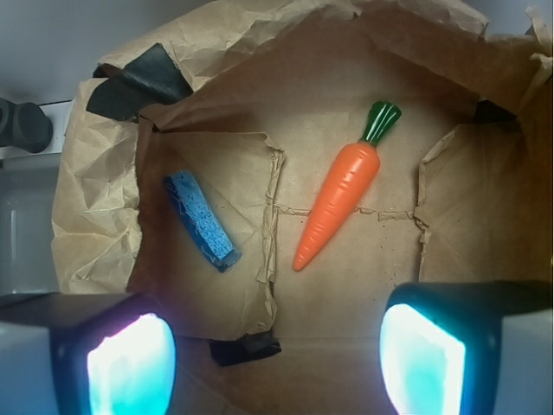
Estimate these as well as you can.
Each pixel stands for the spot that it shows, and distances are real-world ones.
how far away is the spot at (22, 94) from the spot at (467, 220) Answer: roughly 37.8 centimetres
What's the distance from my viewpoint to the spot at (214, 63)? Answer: roughly 12.2 centimetres
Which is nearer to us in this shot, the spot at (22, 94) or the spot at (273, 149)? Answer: the spot at (273, 149)
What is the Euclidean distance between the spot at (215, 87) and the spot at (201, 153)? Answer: roughly 4.7 centimetres
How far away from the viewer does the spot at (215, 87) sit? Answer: roughly 19.2 centimetres
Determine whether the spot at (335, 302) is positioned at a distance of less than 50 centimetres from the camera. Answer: yes
